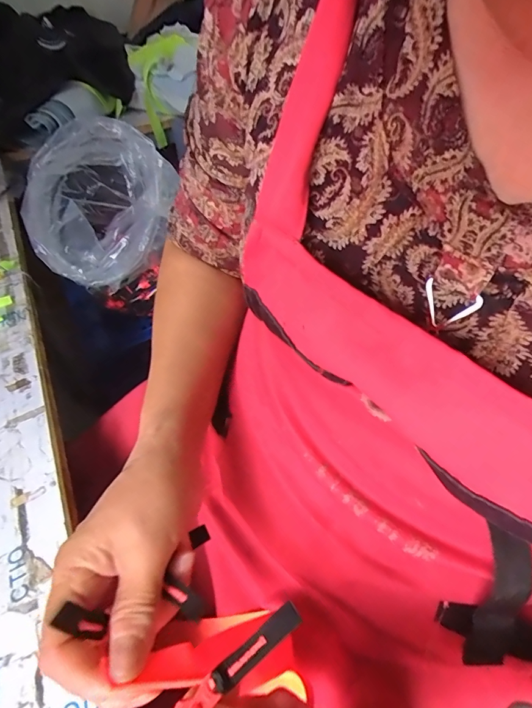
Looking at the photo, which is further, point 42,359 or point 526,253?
point 42,359

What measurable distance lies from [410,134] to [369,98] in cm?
2.5

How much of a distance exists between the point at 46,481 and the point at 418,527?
315 millimetres

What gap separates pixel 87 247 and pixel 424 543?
2.076 ft

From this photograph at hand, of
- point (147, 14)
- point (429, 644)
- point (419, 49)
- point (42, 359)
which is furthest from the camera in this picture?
point (147, 14)

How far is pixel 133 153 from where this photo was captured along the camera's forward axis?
60.2 cm

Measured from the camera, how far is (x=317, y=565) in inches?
10.88

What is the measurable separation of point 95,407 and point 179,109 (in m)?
0.899

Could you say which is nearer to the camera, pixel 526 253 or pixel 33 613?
pixel 526 253

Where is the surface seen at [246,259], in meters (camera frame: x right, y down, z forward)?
(-0.011, -0.054, 0.231)

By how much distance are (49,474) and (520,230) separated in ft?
1.304

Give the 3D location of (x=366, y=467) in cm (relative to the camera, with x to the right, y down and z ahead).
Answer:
(6.1, 6.9, 24.5)

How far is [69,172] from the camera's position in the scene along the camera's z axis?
2.249 feet

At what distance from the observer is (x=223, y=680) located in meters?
0.184

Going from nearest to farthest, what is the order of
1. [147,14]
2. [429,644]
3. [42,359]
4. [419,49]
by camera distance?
[419,49] < [429,644] < [42,359] < [147,14]

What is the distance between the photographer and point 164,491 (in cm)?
22.9

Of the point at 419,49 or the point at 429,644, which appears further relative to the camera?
the point at 429,644

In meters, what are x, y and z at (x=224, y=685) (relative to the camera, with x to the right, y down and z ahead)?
(-0.019, 0.149, 0.182)

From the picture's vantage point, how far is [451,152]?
167 millimetres

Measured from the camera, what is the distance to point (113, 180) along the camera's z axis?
74.2 centimetres

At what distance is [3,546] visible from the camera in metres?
0.328

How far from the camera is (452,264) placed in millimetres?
176
